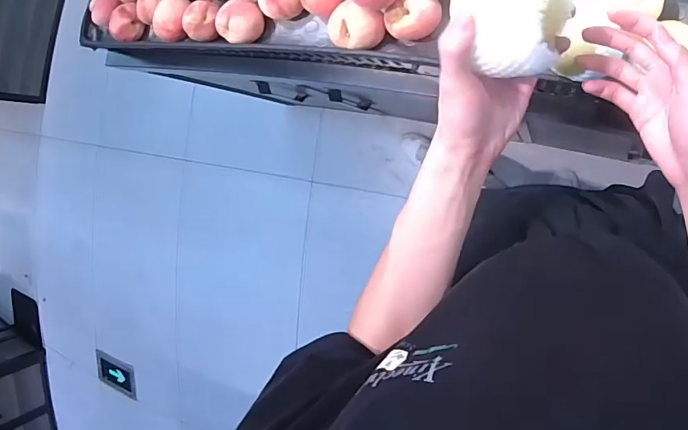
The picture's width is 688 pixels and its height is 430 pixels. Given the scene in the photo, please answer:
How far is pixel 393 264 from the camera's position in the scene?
16.92 inches

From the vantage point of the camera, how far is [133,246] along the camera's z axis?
87.39 inches

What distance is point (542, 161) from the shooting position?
147.6 cm

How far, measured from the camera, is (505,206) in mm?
549

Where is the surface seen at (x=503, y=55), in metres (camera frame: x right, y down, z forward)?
(0.108, -0.112, 0.320)

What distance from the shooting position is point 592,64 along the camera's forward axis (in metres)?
0.361

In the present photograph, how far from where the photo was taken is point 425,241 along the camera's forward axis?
0.418 meters

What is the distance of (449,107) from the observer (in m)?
0.357

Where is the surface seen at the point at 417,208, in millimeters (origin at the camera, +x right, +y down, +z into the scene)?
(61, -5, 410)

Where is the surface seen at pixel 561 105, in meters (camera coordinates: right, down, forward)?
(0.639, -0.330, 1.349)

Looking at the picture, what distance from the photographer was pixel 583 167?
5.082ft

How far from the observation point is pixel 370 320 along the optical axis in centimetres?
44.8
